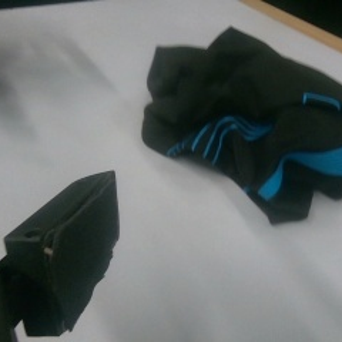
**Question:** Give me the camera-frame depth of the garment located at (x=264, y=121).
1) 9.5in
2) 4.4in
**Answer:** 1

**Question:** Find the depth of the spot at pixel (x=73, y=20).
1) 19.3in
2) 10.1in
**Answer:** 1

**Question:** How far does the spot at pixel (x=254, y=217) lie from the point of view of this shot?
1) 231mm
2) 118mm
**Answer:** 1

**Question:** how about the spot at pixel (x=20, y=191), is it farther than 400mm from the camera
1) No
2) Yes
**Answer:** 1

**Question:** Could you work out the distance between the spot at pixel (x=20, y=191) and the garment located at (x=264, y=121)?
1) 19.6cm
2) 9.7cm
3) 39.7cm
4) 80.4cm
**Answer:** 1

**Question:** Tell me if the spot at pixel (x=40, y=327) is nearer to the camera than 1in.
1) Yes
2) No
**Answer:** 2

